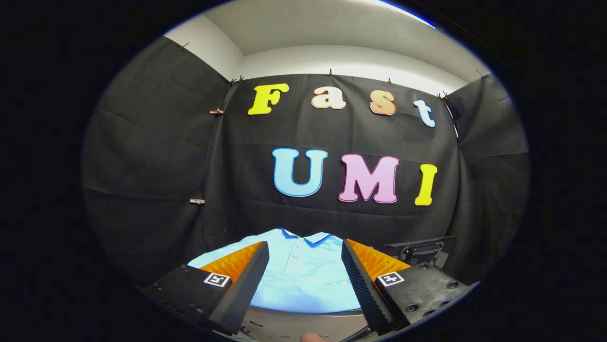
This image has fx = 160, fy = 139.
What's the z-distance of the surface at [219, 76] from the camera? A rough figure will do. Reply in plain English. 980 mm or so.
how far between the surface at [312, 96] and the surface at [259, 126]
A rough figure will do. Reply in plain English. That's roughly 484 mm.
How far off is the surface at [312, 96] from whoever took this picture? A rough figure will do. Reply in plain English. It's roughly 1047 mm from the lens.
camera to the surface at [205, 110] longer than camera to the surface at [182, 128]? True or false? true
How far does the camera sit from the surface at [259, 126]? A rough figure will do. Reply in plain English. About 1091 mm.
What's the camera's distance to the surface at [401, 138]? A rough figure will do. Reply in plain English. I'd say 941 mm.
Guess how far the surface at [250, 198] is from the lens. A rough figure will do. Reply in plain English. That's 1085 mm.
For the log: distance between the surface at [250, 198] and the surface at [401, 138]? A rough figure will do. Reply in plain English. 1217 mm
